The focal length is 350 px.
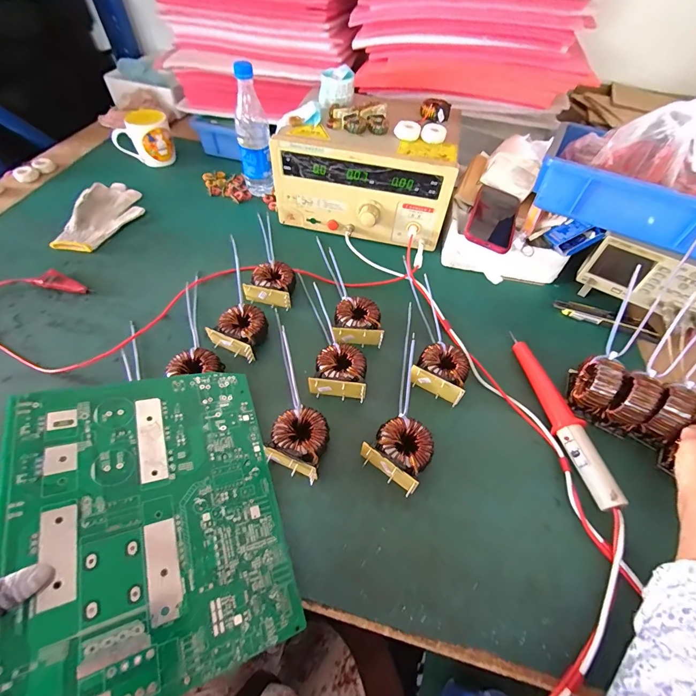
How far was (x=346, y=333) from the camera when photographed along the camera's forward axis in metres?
0.52

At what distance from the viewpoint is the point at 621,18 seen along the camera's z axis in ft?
2.74

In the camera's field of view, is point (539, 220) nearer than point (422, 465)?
No

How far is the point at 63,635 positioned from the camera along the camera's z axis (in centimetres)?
26.5

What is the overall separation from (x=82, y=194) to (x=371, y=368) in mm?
707

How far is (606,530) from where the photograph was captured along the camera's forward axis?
1.277 ft

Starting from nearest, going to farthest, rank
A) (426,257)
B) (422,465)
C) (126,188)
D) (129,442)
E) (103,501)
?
(103,501) → (129,442) → (422,465) → (426,257) → (126,188)

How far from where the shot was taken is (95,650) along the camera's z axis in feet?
0.88

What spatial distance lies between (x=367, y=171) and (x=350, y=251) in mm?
139

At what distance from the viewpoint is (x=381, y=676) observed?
44.1cm

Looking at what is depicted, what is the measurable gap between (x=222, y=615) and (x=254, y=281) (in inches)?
17.00

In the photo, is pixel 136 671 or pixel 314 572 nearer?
pixel 136 671

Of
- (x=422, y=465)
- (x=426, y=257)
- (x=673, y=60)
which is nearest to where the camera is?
(x=422, y=465)

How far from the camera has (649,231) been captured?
0.49 meters

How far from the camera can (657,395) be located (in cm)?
43.0

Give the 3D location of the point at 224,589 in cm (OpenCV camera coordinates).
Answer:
(-11.3, 22.1, 31.9)

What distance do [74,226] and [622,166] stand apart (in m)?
0.93

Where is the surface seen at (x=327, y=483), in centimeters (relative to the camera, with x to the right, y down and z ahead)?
(-2.5, 16.5, 42.4)

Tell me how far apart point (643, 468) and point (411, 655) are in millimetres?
410

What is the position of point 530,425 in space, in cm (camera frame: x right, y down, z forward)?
(24.5, 10.4, 46.7)

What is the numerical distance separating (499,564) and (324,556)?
19.4 cm

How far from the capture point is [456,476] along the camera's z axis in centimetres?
43.7

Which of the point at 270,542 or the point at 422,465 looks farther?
the point at 422,465
